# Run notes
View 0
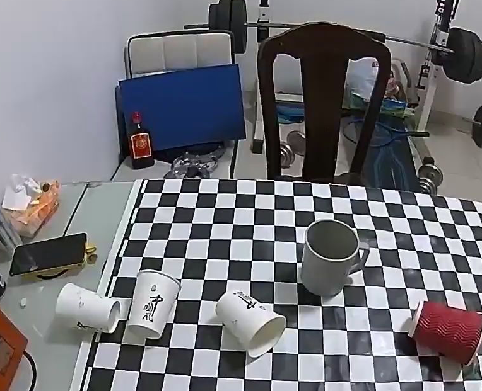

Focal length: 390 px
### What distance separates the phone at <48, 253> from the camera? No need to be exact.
0.67 m

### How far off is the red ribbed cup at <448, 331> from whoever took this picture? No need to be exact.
0.48 m

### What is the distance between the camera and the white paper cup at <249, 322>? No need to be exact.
0.50 m

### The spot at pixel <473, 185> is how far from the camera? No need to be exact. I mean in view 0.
2.03 m

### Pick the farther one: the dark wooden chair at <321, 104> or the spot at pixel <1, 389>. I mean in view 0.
the dark wooden chair at <321, 104>

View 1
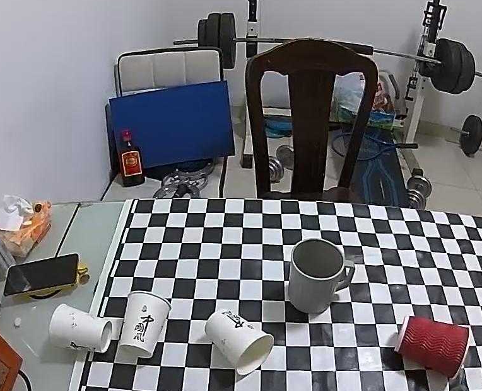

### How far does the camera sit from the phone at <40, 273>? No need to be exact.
0.67 m

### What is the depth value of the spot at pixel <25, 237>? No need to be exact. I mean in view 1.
0.71 m

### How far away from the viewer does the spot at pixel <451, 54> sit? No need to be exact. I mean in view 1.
1.82 m

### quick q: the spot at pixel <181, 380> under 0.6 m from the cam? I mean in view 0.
yep

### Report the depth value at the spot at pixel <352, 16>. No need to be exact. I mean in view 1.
2.06 m

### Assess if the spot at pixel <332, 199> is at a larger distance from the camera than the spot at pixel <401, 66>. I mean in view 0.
nope

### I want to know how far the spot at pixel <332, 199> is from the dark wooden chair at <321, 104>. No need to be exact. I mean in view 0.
0.54 m

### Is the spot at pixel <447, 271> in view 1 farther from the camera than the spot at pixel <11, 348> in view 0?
yep

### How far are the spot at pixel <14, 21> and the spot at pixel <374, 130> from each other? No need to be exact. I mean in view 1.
1.90 m

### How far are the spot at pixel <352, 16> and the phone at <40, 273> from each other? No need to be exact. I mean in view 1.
2.12 m

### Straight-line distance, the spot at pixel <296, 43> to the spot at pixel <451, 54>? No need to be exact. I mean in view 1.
1.25 m

